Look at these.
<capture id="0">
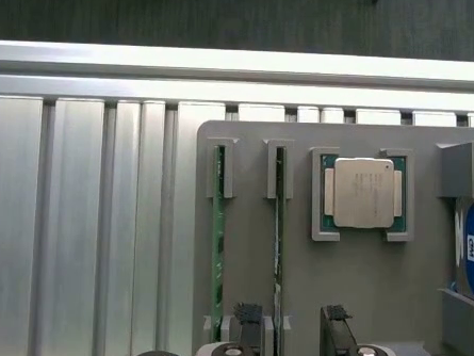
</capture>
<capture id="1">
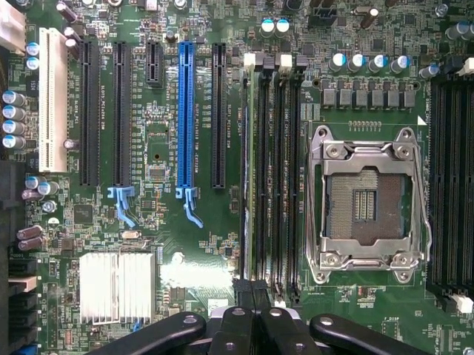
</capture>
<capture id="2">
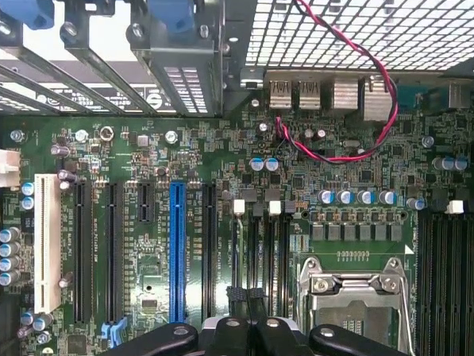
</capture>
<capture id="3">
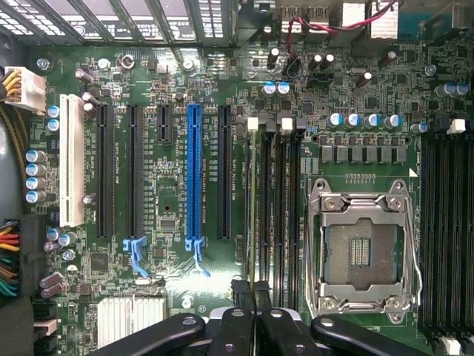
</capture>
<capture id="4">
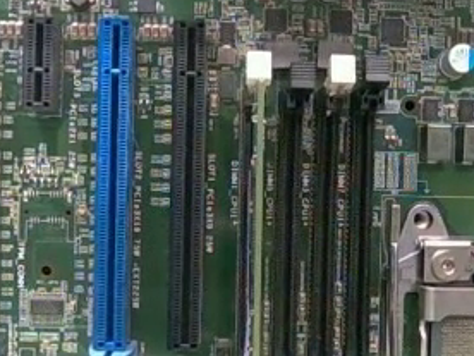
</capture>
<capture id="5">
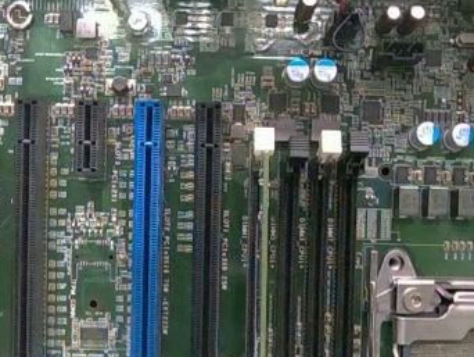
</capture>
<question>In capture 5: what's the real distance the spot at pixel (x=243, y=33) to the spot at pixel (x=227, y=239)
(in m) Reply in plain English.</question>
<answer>I'd say 0.073 m.</answer>
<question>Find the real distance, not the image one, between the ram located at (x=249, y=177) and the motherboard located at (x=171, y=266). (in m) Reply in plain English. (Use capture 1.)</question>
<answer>Somewhere around 0.077 m.</answer>
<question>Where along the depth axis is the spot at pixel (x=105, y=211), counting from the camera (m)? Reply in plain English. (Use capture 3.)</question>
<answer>The depth is 0.196 m.</answer>
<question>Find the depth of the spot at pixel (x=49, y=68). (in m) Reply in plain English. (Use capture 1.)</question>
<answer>Its depth is about 0.172 m.</answer>
